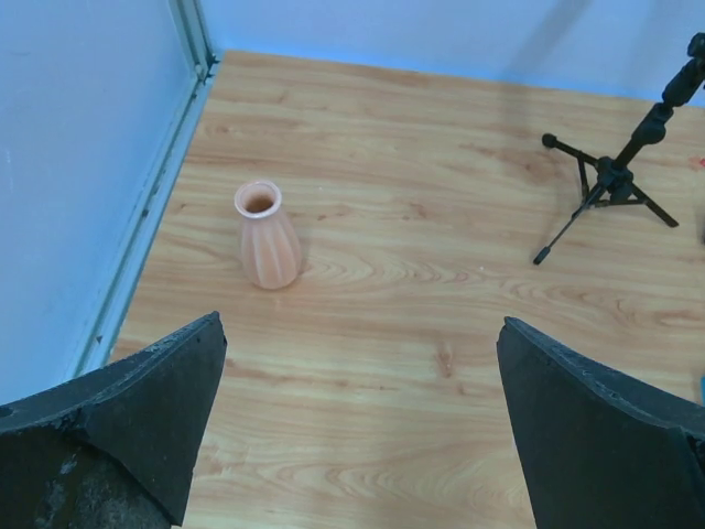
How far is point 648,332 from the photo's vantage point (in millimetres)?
488

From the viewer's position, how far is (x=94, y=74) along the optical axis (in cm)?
47.8

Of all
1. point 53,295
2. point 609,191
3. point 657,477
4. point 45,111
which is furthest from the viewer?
point 609,191

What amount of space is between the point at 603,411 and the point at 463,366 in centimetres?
39.5

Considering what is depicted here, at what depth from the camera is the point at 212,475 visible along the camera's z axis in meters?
0.412

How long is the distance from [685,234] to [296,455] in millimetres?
508

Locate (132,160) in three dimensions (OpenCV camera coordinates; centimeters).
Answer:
(-25.8, -12.2, 56.6)

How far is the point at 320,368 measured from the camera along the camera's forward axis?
18.14 inches

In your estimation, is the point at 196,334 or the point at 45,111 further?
the point at 45,111

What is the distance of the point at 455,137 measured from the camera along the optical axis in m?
0.613

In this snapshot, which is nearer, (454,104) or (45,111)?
(45,111)

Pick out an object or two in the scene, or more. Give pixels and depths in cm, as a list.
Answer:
- salmon-pink ribbed vase (268,235): 41.6 cm

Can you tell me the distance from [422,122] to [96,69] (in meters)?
0.376

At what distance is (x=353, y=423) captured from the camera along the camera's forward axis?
436mm

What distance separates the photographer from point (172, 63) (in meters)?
0.636

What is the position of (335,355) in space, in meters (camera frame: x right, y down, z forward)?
(-0.017, 0.089, 0.468)

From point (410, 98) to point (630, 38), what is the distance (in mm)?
290

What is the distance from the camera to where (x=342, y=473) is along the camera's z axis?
1.364 feet
